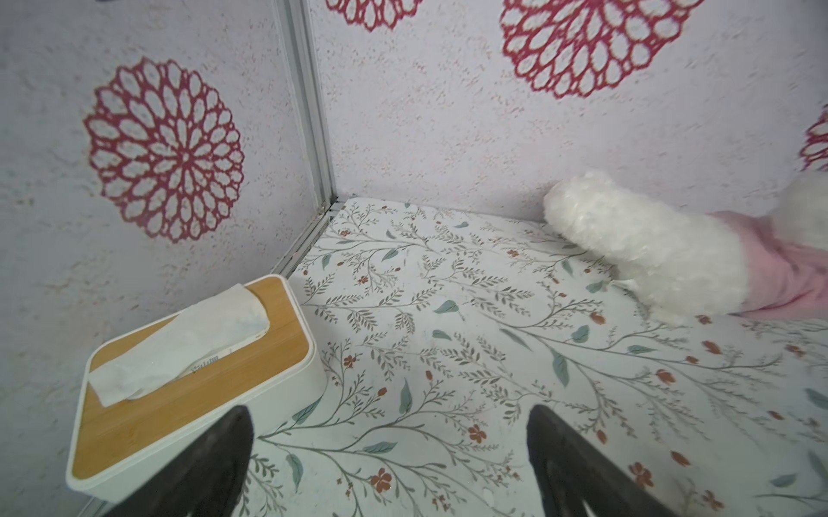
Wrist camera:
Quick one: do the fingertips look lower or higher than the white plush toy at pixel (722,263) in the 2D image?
lower
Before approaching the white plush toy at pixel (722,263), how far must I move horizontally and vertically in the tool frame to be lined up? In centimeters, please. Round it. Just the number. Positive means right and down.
30, 4
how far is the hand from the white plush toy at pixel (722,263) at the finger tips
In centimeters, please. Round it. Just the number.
35
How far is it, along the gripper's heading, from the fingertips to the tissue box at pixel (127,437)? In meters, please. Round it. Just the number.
0.06
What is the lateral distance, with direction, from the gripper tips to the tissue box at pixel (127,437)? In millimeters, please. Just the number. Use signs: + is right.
-184
